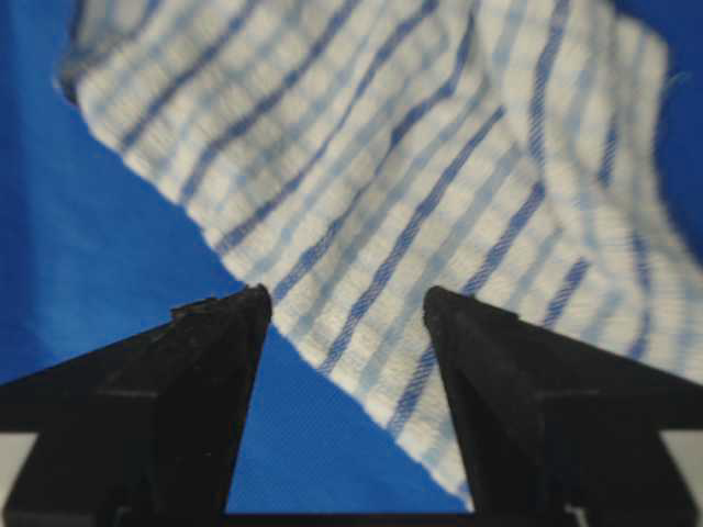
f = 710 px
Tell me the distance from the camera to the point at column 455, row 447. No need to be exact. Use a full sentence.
By my estimate, the point at column 455, row 447 is 9in from the camera.
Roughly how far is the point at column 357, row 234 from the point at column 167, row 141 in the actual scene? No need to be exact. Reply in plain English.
Straight-line distance, the point at column 357, row 234 to the point at column 167, row 141: 3in.
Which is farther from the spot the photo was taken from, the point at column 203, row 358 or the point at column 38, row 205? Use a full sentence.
Between the point at column 203, row 358 and the point at column 38, row 205, the object deeper in the scene is the point at column 38, row 205.
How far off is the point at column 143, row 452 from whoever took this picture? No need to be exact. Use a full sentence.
In this image, the depth of the point at column 143, row 452 is roughly 3in.
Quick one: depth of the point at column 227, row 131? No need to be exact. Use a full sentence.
The point at column 227, row 131 lies at roughly 9in from the camera.
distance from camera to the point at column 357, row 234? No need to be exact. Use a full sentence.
The estimated depth of the point at column 357, row 234 from the camera is 9in.
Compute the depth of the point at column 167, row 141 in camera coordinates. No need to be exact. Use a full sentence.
Seen from the camera, the point at column 167, row 141 lies at a depth of 9in.
